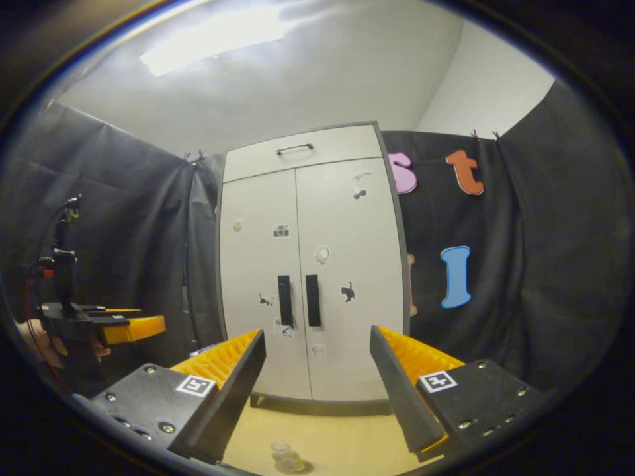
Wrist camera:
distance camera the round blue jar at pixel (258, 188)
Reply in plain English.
This photo doesn't show any round blue jar.
